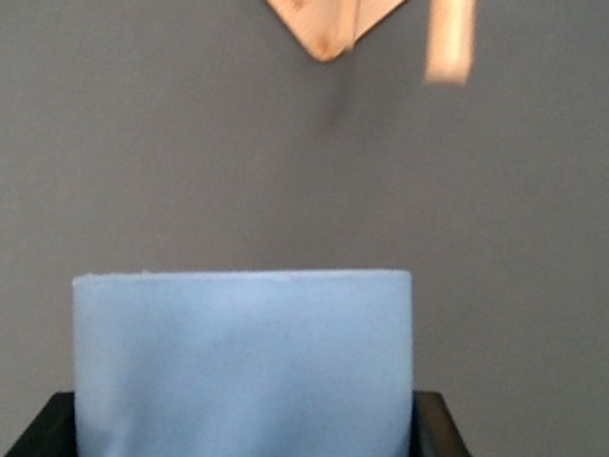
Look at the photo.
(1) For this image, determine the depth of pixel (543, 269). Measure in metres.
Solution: Around 0.545 metres
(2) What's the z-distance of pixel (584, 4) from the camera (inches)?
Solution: Around 19.0 inches
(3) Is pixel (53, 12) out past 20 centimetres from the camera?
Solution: Yes
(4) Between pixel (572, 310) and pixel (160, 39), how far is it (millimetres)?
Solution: Around 397 millimetres
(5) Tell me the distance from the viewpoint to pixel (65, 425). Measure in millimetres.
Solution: Around 141 millimetres
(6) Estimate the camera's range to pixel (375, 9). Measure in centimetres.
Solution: Around 46.6 centimetres
